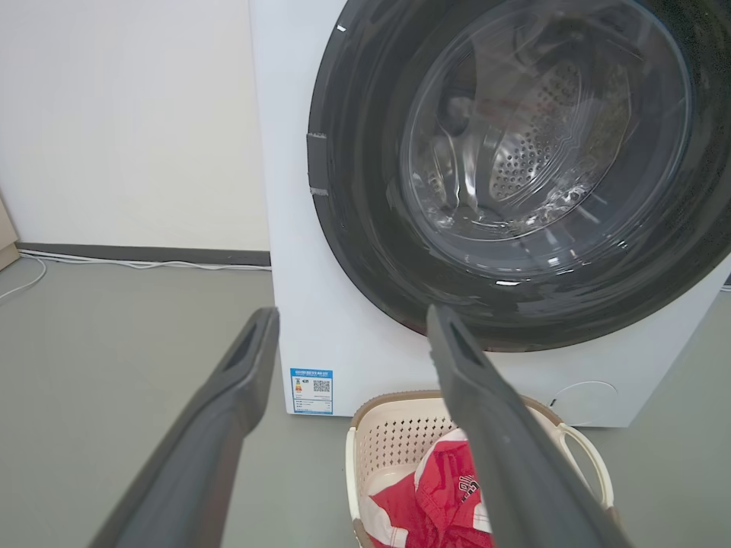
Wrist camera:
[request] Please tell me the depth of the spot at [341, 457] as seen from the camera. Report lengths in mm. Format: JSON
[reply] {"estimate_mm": 614}
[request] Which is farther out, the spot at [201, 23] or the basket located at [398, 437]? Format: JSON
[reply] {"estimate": "spot at [201, 23]"}
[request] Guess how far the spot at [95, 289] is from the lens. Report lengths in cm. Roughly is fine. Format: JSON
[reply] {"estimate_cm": 101}
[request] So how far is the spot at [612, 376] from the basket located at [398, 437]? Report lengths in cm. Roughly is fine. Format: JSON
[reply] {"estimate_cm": 36}
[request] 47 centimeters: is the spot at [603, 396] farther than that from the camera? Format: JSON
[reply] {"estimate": true}
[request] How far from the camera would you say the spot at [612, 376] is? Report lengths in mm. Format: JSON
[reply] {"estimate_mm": 596}
